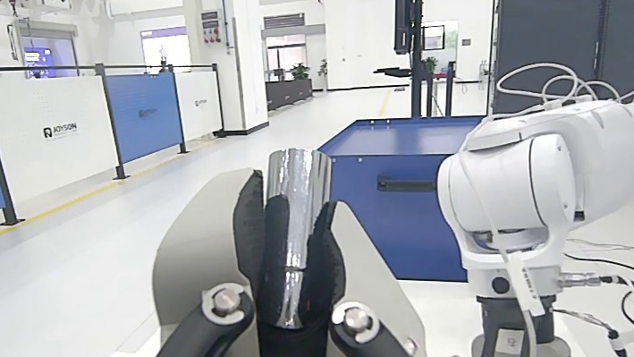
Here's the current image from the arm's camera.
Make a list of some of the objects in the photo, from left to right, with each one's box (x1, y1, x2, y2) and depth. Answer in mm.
- blue barrier panel: [106, 72, 182, 162], 5041 mm
- white barrier panel: [175, 69, 222, 140], 6241 mm
- blue cabinet: [321, 116, 481, 282], 782 mm

